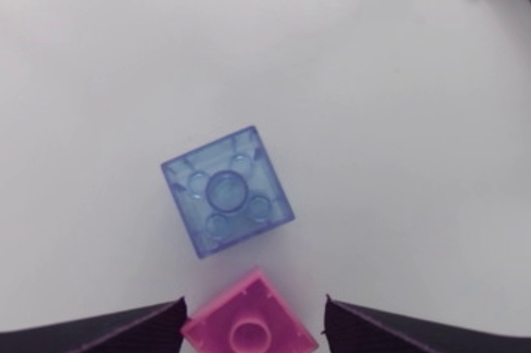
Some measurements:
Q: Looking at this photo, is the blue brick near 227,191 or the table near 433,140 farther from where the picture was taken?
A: The table is deeper.
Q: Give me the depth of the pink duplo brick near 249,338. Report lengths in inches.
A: Depth: 4.0 in.
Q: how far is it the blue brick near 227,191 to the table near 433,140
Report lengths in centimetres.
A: That's roughly 9.0 cm.
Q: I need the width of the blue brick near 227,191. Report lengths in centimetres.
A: The blue brick near 227,191: about 3.1 cm.
